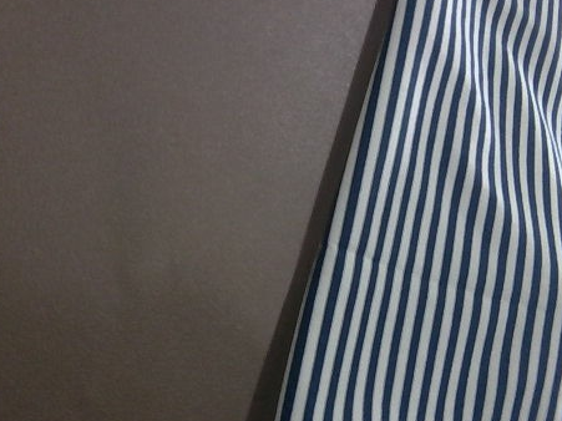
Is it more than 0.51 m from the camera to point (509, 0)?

No

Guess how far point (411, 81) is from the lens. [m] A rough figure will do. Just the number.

0.19

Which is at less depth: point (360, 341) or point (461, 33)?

point (360, 341)

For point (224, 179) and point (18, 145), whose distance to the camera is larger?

point (224, 179)

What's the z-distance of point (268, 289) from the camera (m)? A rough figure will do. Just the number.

0.16

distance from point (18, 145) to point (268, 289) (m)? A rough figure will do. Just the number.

0.07

